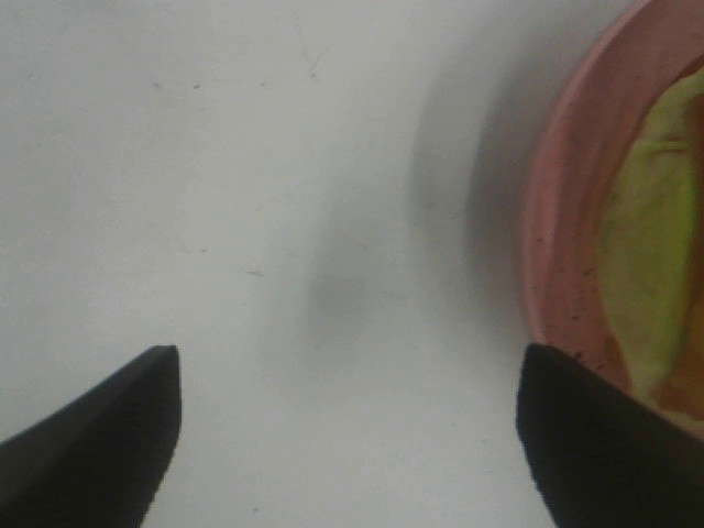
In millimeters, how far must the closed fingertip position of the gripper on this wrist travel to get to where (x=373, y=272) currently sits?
107

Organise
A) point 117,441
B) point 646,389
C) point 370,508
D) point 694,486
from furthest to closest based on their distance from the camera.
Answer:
point 370,508 → point 646,389 → point 117,441 → point 694,486

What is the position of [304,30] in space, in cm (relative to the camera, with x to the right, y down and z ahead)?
(-1.9, -8.3, 21.6)

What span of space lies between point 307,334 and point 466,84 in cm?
12.1

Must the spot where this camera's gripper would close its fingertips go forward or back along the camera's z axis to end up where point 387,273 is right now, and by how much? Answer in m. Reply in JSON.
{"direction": "forward", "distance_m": 0.105}

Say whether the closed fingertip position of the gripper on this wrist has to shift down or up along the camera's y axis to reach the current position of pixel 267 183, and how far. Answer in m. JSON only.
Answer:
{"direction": "up", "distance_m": 0.055}

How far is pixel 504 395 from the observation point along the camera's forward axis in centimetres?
23.3

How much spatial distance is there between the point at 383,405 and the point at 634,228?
0.120m

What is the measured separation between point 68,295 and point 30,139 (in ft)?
0.202

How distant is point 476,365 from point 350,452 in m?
0.064

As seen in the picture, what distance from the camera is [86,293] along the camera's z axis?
0.217 m

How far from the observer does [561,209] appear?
211 millimetres

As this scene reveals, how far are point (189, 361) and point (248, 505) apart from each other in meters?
0.065

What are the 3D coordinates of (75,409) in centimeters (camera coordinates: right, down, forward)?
(-4.4, 2.6, 8.8)

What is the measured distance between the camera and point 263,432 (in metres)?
0.227

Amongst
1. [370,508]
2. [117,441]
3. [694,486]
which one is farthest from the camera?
[370,508]

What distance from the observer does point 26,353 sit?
0.714 feet

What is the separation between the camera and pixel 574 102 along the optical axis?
0.678 feet

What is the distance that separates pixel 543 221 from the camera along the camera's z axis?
21.3 centimetres

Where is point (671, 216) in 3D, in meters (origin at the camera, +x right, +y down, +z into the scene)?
(0.115, -0.010, 0.200)

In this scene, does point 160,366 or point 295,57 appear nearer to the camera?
point 160,366

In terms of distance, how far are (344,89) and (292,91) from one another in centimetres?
2.1

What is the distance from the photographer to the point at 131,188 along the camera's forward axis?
0.708ft

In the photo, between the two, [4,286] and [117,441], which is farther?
[4,286]

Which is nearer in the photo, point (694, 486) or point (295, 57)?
point (694, 486)

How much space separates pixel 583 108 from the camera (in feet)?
0.679

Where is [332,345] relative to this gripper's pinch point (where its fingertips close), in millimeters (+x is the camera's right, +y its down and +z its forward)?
(-8, 11, 106)
